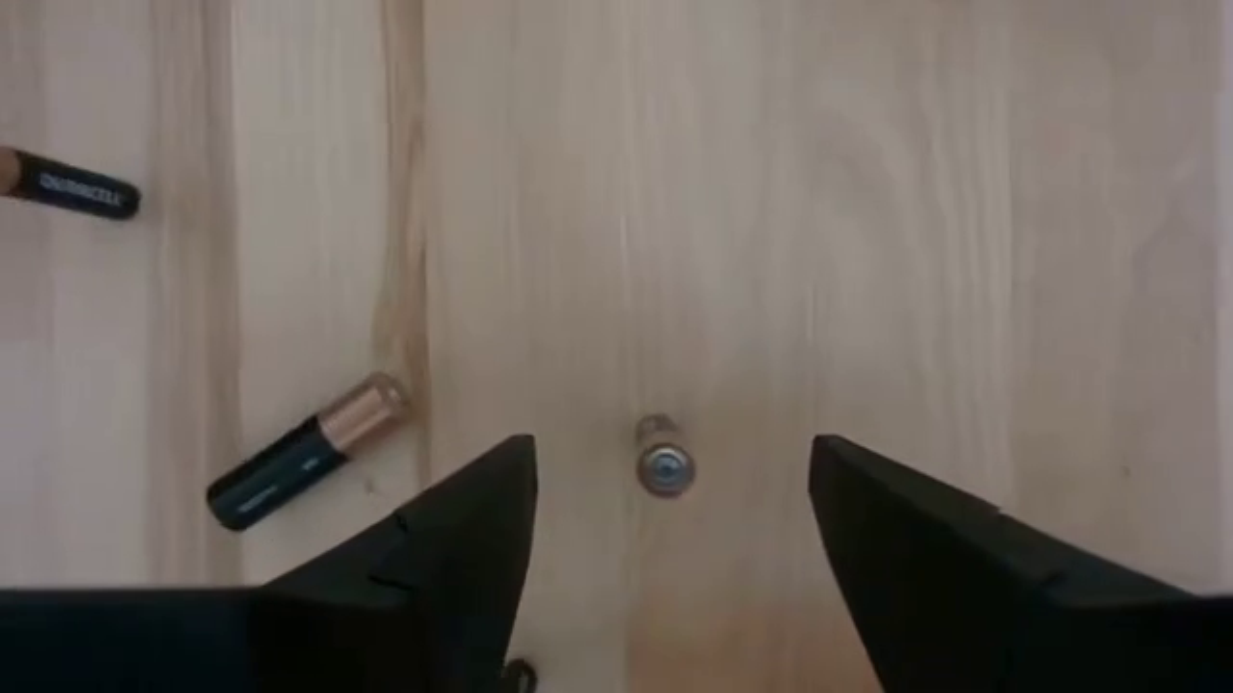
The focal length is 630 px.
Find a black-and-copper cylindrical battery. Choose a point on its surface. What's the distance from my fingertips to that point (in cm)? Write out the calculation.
Where the fingertips would meet: at (682, 456), depth ≈ 10.9 cm
Black-and-copper cylindrical battery: at (367, 414), depth ≈ 14.2 cm
Ahead = object depth - fingertip depth = 14.2 - 10.9 = 3.3 cm
Right of the fingertips ≈ -6.9 cm
Down from the fingertips ≈ -0.4 cm
Total distance = √(ahead² + right² + down²) = √(3.3² + (-6.9)² + (-0.4)²) = 7.7 cm
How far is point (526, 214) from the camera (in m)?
0.148
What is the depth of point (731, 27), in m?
0.146
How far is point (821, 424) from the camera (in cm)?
14.7
